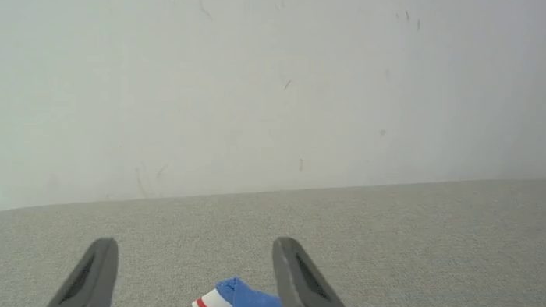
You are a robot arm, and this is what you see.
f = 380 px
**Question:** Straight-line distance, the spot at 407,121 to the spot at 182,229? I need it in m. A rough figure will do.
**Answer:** 0.42 meters

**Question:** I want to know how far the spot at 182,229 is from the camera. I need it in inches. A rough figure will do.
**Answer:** 16 inches

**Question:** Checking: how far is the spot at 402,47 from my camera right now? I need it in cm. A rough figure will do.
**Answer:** 61 centimeters

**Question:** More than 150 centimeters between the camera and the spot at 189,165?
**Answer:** No

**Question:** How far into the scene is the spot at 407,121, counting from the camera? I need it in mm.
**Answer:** 653 millimeters

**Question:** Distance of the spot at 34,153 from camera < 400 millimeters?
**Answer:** No

